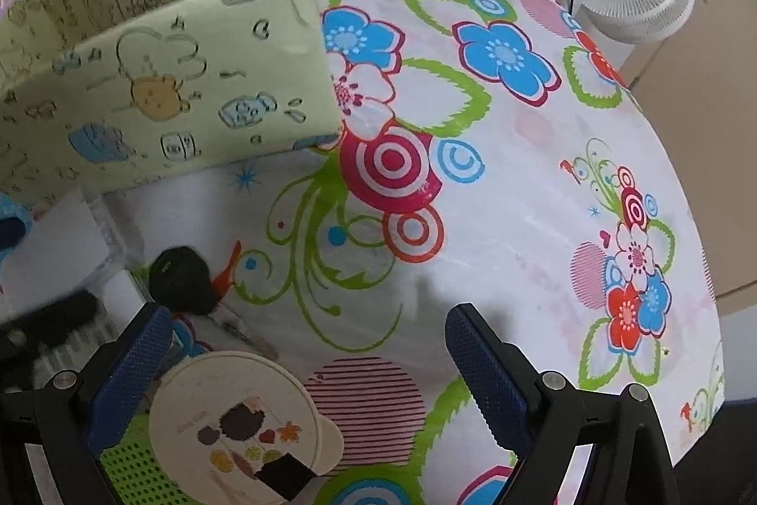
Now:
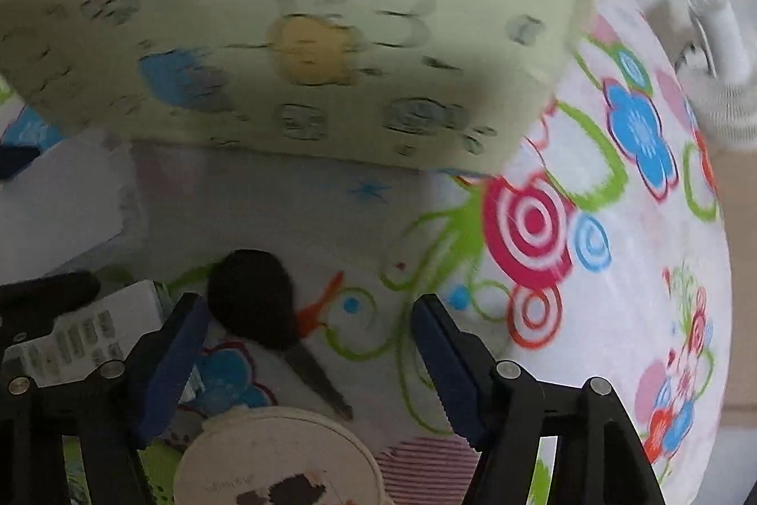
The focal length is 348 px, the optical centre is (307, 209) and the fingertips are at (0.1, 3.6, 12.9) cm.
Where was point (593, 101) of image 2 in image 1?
[443, 46]
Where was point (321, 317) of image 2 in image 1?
[231, 279]
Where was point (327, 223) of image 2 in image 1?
[222, 211]
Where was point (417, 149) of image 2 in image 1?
[263, 135]
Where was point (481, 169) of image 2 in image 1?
[317, 132]
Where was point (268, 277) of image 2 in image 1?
[187, 264]
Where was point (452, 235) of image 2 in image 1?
[316, 191]
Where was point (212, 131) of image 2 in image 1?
[132, 172]
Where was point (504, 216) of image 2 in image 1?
[362, 164]
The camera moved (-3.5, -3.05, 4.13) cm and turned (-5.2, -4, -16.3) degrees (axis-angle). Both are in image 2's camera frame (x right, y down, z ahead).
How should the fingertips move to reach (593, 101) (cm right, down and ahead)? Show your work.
In image 1: (443, 46)
Lens distortion: too large to triangulate
Estimated depth ≈ 14.6 cm
Right of the camera ≈ 17.0 cm
Down from the camera ≈ -6.5 cm
Offset = (right, down, depth) - fingertips = (17.0, -6.5, 14.6) - (0.1, 3.6, 12.9) = (16.9, -10.1, 1.7) cm
Between the fingers? no
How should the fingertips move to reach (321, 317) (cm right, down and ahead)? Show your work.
In image 1: (231, 279)
Lens distortion: small
Corrected for the turn = (231, 279) rotated by (5.2, 4, 16.3) degrees = (245, 226)
Parallax in y = 226 - 317 = -91 px
Pixels from centre = 226 - 209 = 17 px
Depth = (focal length · move down - pixels from centre · move ahead) / parallax = (348 · (-3.05) - 17 · 4.13) / (-91) = (-1061.4 - 70.21) / (-91) = -1131.61 / (-91) = 12.4 cm
Right of the camera ≈ 0.5 cm
Down from the camera ≈ 4.0 cm
Offset = (right, down, depth) - fingertips = (0.5, 4.0, 12.4) - (0.1, 3.6, 12.9) = (0.4, 0.4, -0.5) cm
Between the fingers? yes
